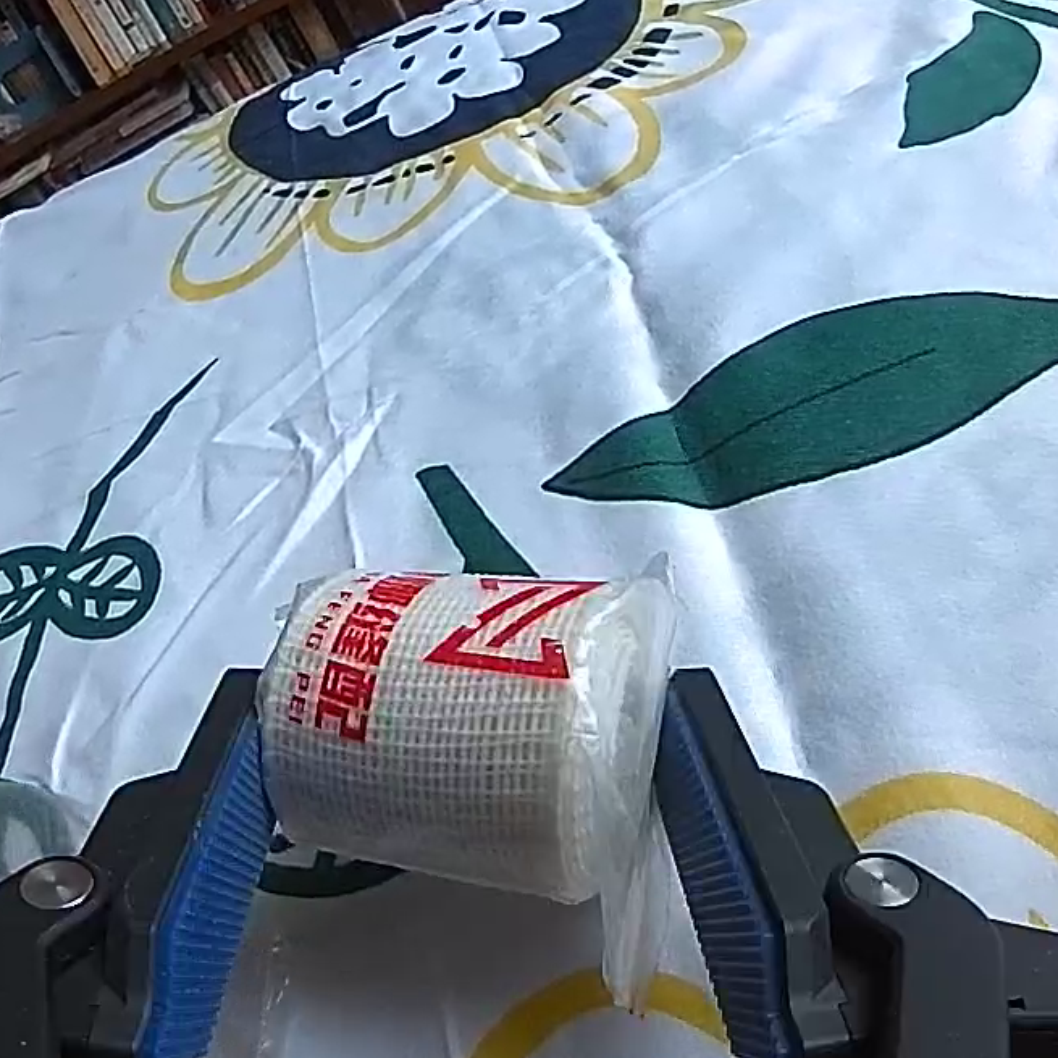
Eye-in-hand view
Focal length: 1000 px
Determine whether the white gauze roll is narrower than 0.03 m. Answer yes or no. No.
